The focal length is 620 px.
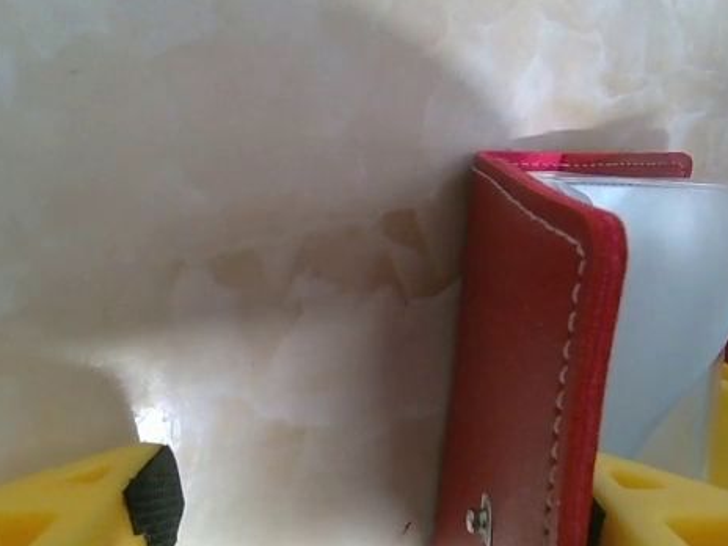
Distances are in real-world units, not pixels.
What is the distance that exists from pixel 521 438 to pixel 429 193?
53 millimetres

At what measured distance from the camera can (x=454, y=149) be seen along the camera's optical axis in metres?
0.128

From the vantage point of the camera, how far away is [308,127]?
0.346 feet

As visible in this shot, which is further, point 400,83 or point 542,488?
point 400,83

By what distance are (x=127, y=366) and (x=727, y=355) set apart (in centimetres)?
16.7

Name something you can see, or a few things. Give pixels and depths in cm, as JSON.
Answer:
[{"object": "stitched cover", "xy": [516, 389], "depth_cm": 9.9}, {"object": "small metal stud", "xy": [480, 516], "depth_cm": 11.7}]

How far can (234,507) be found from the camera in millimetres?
116

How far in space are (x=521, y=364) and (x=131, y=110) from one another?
0.229 feet

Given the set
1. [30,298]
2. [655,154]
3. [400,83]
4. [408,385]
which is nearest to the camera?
[30,298]

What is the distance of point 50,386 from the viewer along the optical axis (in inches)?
3.54

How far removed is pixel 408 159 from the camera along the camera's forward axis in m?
0.121

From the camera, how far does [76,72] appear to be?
0.081 metres

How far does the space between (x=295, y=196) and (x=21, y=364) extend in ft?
0.163

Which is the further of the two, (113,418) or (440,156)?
(440,156)

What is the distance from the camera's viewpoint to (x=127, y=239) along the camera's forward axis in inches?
3.60

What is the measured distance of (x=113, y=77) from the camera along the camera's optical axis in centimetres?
8.4

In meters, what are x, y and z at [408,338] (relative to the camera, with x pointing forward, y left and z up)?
(0.134, -0.010, -0.014)

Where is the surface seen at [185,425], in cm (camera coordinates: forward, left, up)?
(10.5, 3.0, -2.6)
